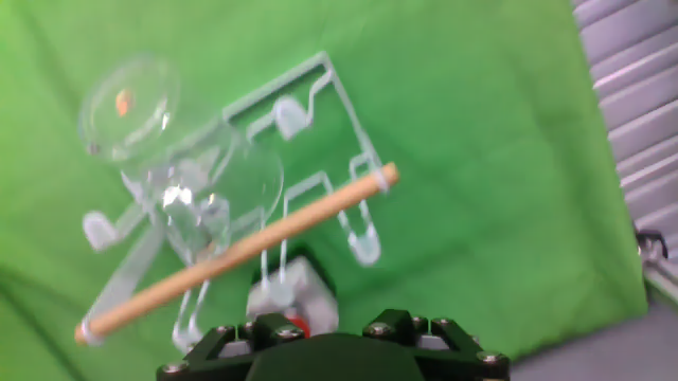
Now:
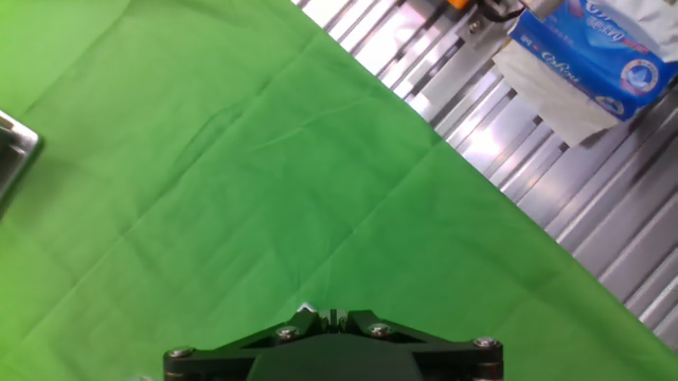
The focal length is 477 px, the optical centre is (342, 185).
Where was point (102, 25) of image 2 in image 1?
out of view
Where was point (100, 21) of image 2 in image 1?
out of view
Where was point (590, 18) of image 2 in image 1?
out of view
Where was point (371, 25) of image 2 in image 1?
out of view
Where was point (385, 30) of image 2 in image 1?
out of view
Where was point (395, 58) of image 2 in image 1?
out of view
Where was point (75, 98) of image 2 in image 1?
out of view
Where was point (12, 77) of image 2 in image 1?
out of view
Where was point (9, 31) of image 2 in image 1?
out of view
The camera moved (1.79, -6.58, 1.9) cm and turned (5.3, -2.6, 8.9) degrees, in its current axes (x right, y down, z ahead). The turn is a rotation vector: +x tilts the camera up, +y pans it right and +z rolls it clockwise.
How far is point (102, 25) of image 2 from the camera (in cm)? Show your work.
Match in image 1: out of view, so can't triangulate
Depth ≈ 53.8 cm
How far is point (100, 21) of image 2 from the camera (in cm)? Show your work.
Match in image 1: out of view, so can't triangulate
Depth ≈ 53.9 cm
